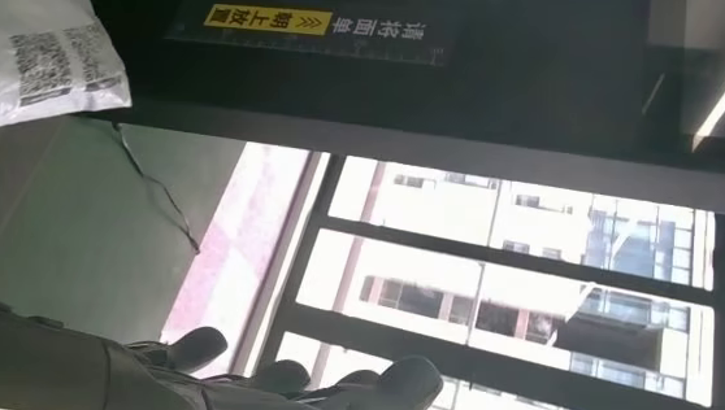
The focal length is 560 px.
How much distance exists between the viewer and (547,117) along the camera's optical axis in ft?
1.019

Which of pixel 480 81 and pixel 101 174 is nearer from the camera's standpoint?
pixel 480 81

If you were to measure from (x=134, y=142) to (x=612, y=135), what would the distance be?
1.449 ft

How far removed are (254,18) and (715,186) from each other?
282mm

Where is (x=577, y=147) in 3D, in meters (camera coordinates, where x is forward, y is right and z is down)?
(0.300, 0.107, -0.029)

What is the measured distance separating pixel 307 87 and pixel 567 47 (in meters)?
0.147

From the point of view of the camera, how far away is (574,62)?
1.064ft

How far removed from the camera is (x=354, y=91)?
33.7 centimetres

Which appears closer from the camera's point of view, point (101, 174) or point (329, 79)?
point (329, 79)

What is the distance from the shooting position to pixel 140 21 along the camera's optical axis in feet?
1.293

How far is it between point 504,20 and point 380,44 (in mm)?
73

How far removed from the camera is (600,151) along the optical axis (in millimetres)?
297

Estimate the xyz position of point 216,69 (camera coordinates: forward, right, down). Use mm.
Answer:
(361, -96, -89)

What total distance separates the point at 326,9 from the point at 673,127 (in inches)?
8.27

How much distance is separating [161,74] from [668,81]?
29.6 centimetres

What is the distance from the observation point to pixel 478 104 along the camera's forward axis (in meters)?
0.321

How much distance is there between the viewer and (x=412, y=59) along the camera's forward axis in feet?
1.120

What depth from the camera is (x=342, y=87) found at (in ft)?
1.113

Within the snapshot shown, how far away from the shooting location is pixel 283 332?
3216 mm

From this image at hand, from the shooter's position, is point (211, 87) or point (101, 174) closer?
point (211, 87)

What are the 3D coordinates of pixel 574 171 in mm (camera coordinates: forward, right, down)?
(309, 109, -17)
